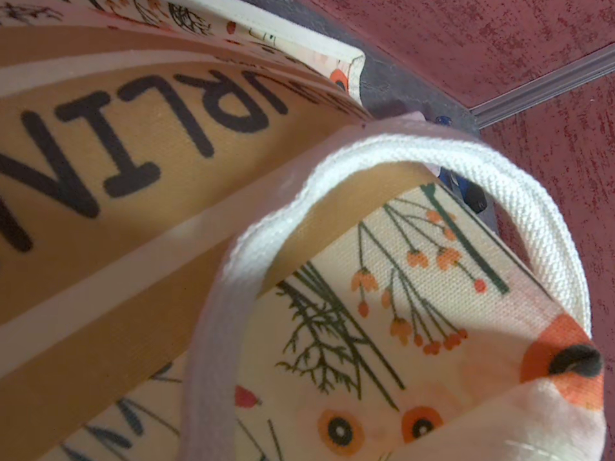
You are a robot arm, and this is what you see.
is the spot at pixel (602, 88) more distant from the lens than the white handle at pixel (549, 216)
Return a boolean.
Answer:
true
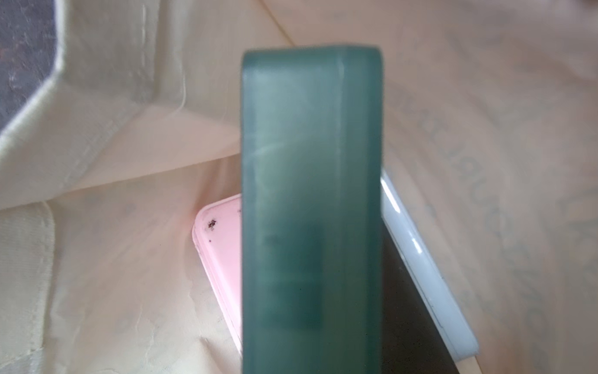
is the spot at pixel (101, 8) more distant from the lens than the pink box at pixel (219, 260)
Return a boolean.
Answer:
false
